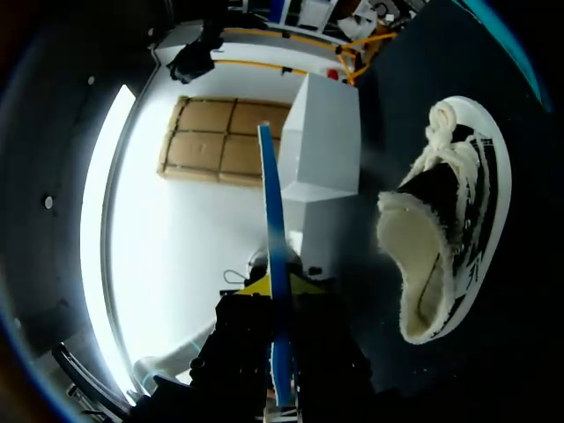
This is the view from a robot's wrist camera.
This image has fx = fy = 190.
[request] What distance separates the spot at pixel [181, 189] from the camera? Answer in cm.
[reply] Depth: 147.8 cm.
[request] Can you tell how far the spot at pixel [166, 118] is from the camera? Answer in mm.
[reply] Maybe 1480 mm.
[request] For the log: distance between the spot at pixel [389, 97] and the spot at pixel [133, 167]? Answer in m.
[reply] Best guess: 2.064 m.
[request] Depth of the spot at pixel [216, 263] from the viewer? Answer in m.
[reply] 1.481 m from the camera.
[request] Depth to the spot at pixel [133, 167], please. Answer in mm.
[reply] Roughly 1410 mm from the viewpoint.
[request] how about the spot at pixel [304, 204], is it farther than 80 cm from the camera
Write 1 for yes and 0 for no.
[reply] 1
